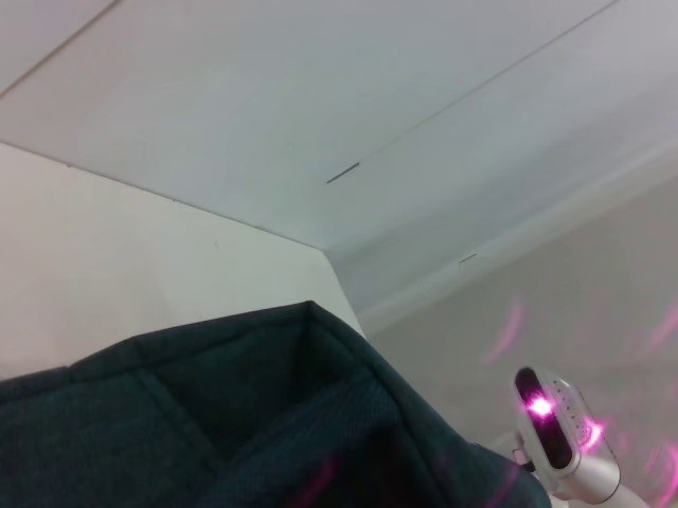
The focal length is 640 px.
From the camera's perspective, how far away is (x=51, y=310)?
0.406 metres

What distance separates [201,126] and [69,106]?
0.362 feet

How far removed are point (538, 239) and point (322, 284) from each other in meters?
0.729

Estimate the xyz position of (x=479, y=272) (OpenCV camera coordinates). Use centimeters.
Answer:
(33.4, 3.5, 147.1)

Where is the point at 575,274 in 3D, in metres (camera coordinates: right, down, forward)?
(0.545, 0.040, 1.456)

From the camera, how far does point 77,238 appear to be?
464 mm

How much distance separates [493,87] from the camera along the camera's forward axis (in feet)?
2.143

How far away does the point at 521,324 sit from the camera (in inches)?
58.51

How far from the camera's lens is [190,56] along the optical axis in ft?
1.439

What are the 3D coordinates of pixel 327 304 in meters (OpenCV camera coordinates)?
(-0.006, 0.063, 0.860)

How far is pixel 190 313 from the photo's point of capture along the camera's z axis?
21.56 inches

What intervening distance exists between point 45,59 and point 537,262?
127.5cm

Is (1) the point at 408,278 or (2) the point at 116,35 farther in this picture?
(1) the point at 408,278

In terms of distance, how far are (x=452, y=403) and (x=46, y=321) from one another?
1251 millimetres

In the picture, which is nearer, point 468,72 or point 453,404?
point 468,72

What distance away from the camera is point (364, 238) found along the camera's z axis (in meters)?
0.952

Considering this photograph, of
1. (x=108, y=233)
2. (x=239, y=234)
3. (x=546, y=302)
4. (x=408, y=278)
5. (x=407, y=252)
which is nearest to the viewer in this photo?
(x=108, y=233)

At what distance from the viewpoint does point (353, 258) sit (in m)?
1.024

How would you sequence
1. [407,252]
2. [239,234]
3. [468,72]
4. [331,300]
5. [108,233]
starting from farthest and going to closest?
[407,252], [331,300], [239,234], [468,72], [108,233]

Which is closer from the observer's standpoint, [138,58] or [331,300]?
[138,58]

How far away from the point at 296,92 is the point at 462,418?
1.156 metres

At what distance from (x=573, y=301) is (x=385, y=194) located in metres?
0.808

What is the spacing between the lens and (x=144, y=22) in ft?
1.297
